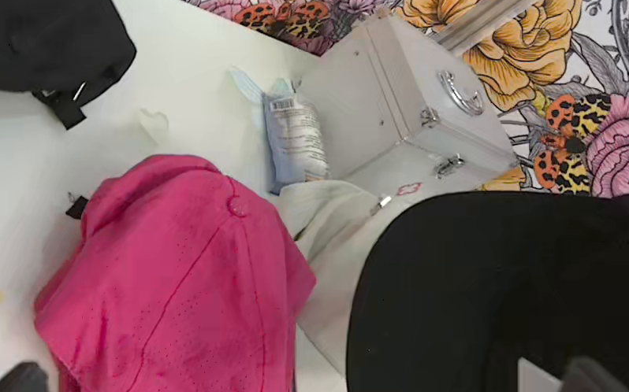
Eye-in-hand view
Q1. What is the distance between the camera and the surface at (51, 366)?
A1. Roughly 13.5 in from the viewpoint.

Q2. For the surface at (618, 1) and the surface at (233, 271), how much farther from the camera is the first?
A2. 15.4 in farther.

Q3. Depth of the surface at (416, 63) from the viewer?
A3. 23.8 in.

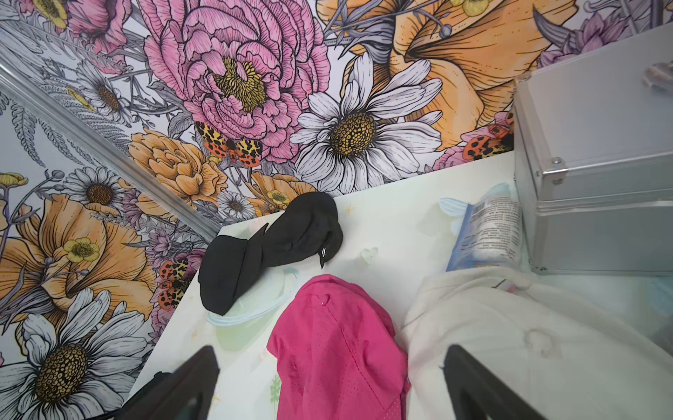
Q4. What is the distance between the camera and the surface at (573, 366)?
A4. Roughly 6.0 in from the viewpoint.

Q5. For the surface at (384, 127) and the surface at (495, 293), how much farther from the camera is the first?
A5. 10.0 in farther.

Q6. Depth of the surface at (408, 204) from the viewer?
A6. 18.3 in.

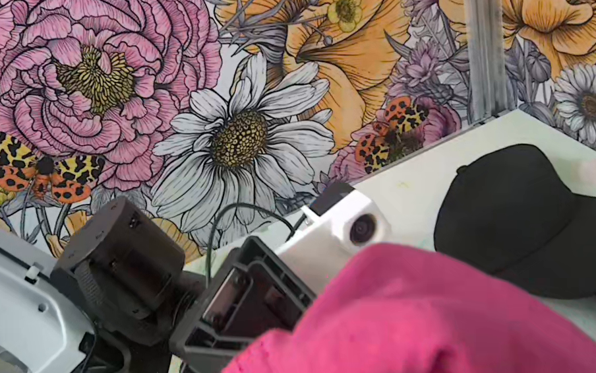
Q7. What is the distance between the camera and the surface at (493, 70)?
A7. Roughly 28.4 in from the viewpoint.

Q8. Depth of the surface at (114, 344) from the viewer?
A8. 11.6 in.

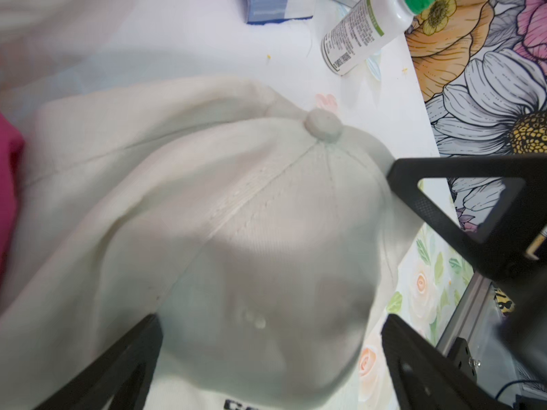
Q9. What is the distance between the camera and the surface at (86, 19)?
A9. Roughly 5.7 in from the viewpoint.

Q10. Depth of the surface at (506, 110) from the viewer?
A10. 15.8 in.

